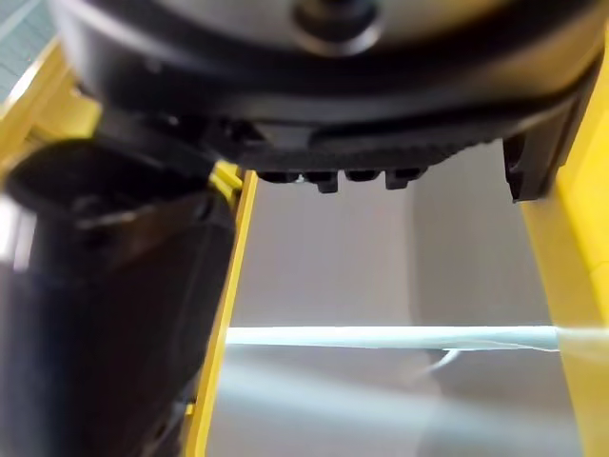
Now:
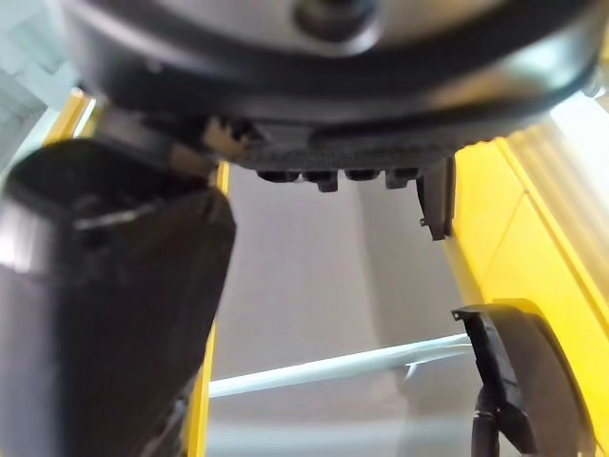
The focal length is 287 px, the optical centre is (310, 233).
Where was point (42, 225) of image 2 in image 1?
moved
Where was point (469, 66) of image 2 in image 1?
on the gripper
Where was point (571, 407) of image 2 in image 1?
out of view
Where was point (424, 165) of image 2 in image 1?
on the gripper
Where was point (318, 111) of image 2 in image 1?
on the gripper
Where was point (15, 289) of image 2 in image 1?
moved
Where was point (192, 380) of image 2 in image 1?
on the gripper
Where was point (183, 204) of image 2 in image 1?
on the gripper
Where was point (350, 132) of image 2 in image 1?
on the gripper
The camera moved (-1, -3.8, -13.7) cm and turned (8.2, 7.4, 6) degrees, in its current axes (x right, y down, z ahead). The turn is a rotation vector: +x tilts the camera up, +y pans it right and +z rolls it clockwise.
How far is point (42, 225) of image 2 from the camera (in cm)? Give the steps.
Same point in image 1: it moved, so can't triangulate
Estimated depth ≈ 4.0 cm
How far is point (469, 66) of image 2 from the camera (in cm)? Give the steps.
Same point in image 1: it moves with the camera, so can't triangulate
Estimated depth ≈ 4.5 cm
